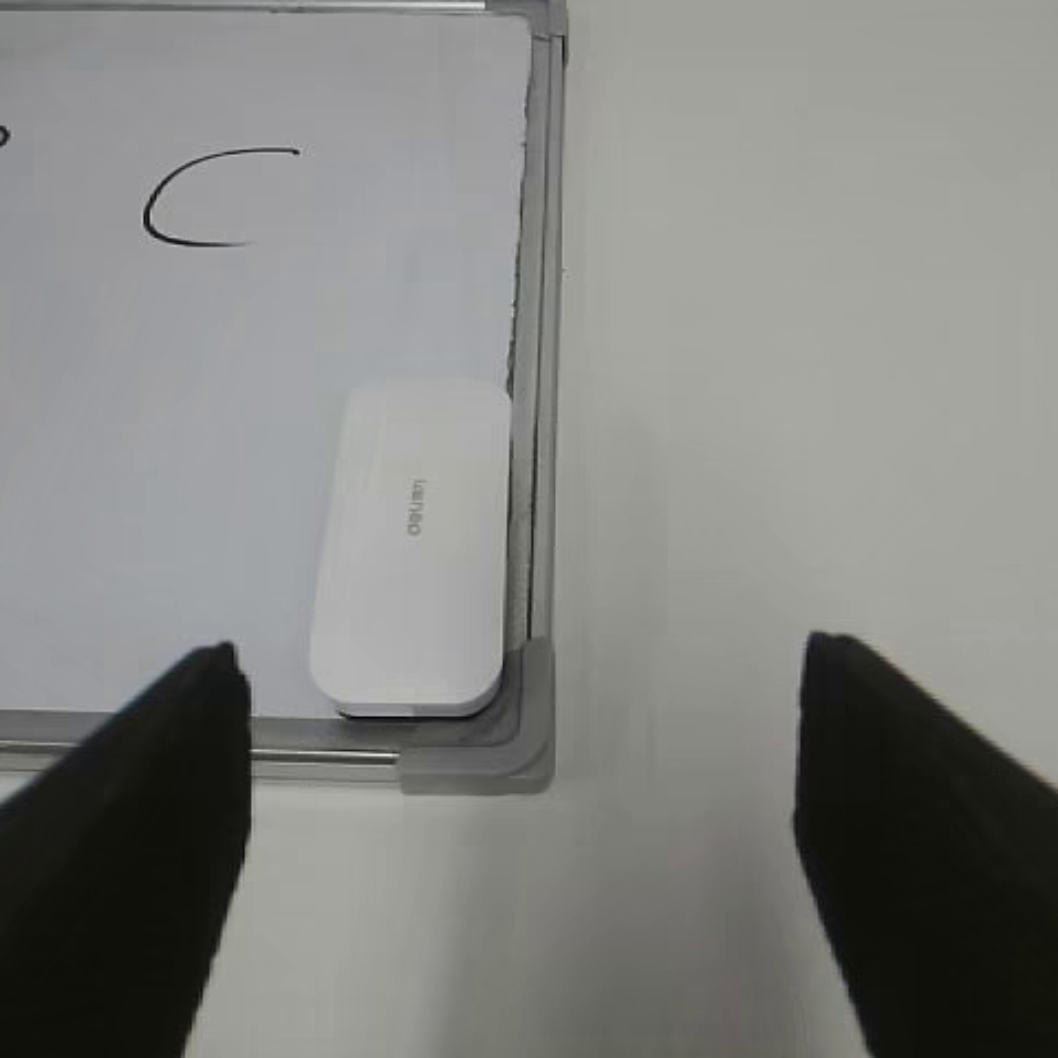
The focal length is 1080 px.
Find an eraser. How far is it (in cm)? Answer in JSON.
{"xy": [413, 549], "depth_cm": 35.2}
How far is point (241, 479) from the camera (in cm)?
40.2
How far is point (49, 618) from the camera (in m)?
0.368
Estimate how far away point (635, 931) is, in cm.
30.9
